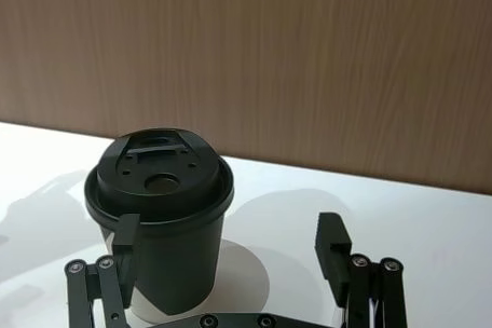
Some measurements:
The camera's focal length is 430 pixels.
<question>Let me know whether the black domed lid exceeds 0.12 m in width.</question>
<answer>no</answer>
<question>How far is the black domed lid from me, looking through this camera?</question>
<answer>0.247 m</answer>
